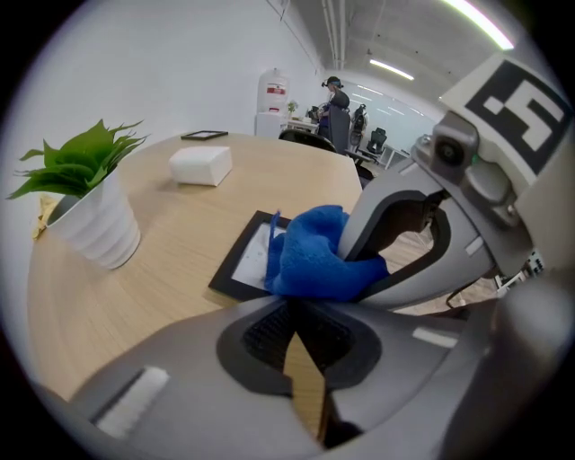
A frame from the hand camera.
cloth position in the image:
(319, 256)
